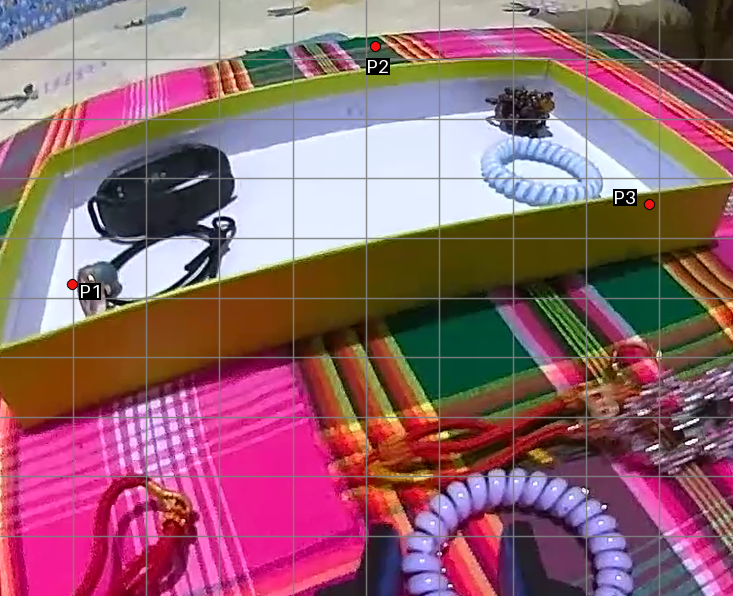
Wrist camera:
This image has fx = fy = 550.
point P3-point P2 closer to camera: Point P3.
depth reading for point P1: 206 millimetres.
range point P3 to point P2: 306 millimetres.
